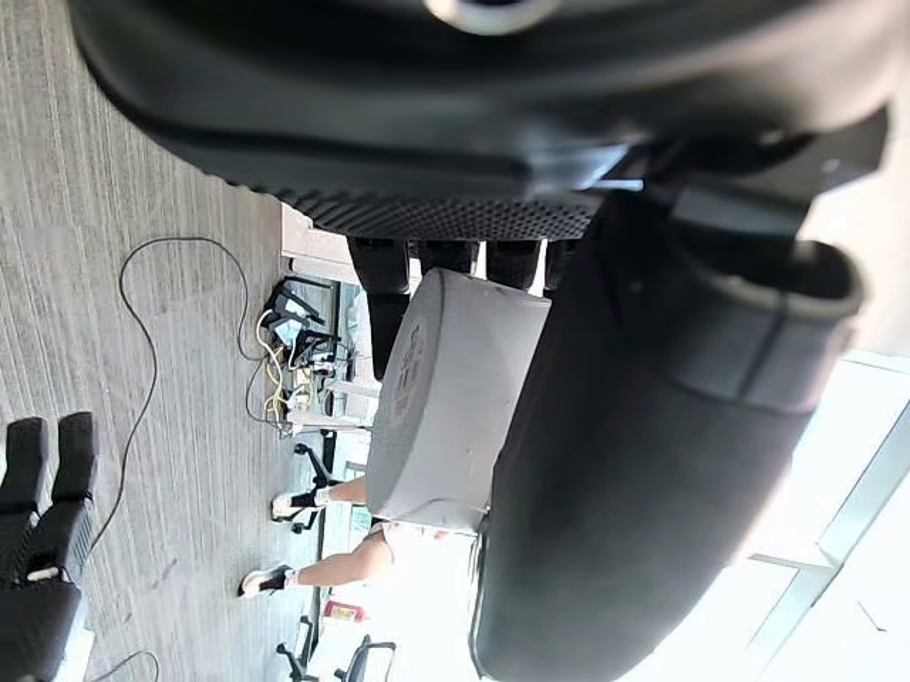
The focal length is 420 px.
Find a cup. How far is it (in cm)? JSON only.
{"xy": [455, 407], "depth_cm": 8.6}
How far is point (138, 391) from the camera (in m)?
1.084
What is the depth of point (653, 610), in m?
0.054
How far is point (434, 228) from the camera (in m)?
0.096
